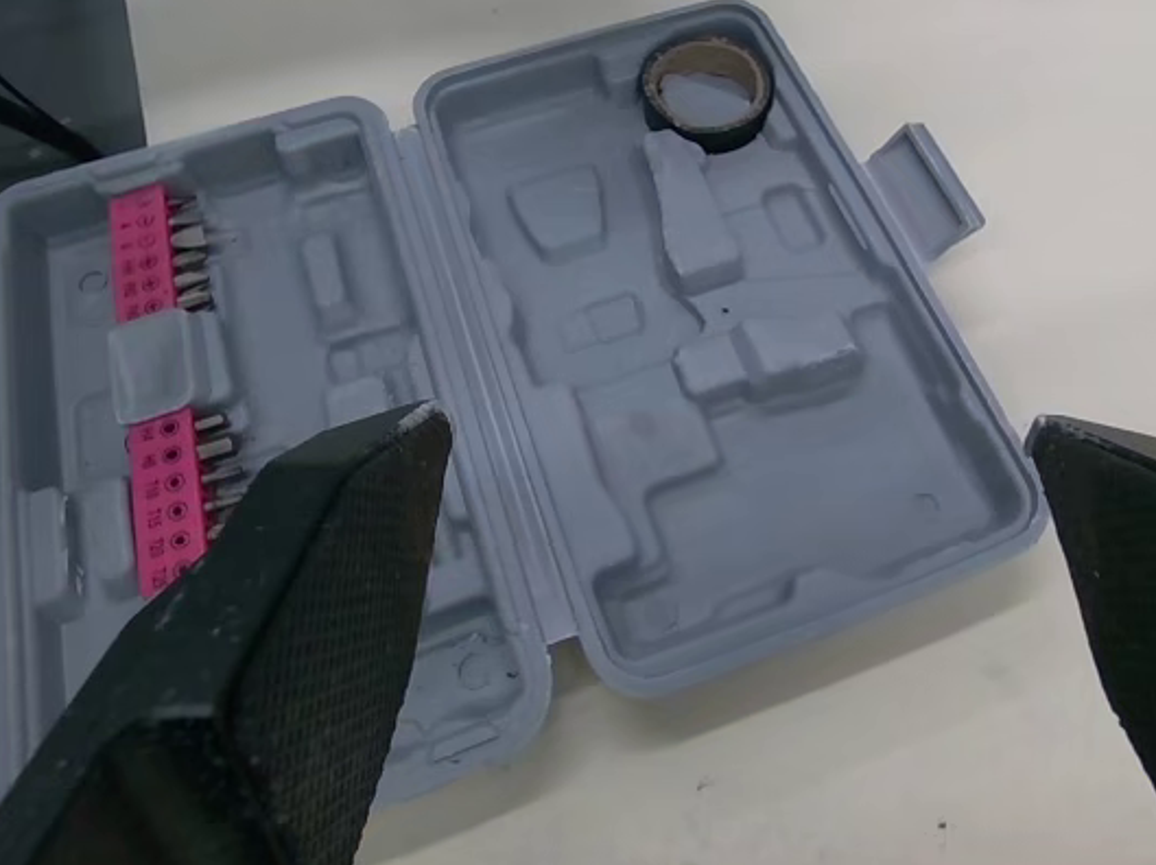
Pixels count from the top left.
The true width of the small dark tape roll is 4.4 centimetres.
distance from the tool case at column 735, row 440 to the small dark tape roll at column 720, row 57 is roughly 13.3 centimetres
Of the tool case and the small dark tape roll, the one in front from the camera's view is the tool case.
